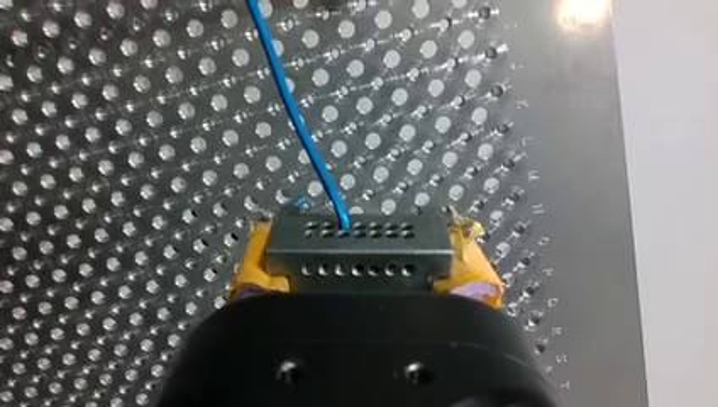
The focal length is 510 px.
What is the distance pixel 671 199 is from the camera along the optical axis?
0.324 meters

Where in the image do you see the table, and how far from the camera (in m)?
(102, 170), 0.310 m

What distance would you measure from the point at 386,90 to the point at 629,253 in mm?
183

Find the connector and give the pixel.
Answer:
[359, 246]

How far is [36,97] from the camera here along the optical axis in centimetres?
29.8

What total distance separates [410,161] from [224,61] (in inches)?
4.80

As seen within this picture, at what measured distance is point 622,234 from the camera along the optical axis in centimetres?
31.8

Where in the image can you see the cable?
(297, 109)

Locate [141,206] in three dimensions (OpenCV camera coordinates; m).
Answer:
(-0.135, -0.007, 0.314)

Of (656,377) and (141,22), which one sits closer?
(141,22)

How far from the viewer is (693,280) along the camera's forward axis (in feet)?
1.114

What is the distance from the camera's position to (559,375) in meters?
0.353

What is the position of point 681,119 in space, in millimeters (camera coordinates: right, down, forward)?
(193, -59, 309)

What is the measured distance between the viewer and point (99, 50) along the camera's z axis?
0.288m

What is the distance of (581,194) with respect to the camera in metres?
0.313

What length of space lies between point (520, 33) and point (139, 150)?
0.230m

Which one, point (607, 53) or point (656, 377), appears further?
point (656, 377)

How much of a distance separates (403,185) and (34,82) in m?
0.224

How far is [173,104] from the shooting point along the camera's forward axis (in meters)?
0.294
